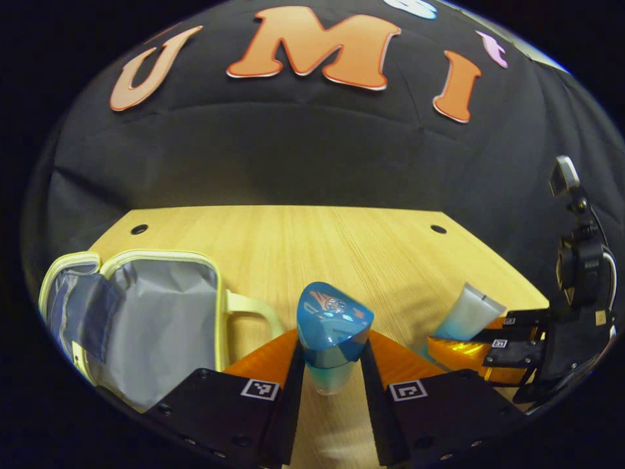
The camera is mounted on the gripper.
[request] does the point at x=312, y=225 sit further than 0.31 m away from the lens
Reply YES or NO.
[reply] YES
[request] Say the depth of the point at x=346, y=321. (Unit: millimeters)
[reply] 98 mm
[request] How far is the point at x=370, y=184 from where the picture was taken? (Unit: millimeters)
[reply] 597 mm
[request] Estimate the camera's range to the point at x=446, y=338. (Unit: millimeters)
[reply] 163 mm
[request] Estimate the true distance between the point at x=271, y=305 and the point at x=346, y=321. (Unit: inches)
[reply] 9.2 in
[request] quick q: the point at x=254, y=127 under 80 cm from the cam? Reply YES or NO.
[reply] YES
